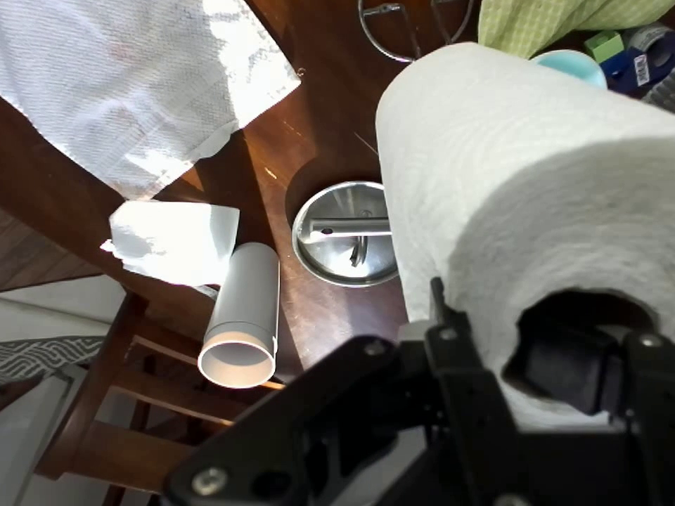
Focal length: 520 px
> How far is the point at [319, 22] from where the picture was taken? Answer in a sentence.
The range from the camera to the point at [319, 22] is 57.1 centimetres.
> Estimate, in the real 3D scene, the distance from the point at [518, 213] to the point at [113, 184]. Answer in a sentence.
Between the point at [518, 213] and the point at [113, 184], the distance is 65.5 centimetres.
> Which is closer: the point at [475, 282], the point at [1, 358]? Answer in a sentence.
Of the point at [475, 282] and the point at [1, 358], the camera is closer to the point at [475, 282].
